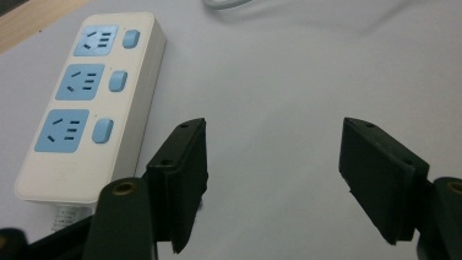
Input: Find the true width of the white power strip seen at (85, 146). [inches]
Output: 3.0 in.
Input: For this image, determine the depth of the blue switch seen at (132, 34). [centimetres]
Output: 22.4 cm.
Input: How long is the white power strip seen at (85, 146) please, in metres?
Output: 0.163 m.
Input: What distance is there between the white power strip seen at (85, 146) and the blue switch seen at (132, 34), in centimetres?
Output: 9.9 cm.
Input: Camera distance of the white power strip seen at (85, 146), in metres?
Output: 0.187 m.
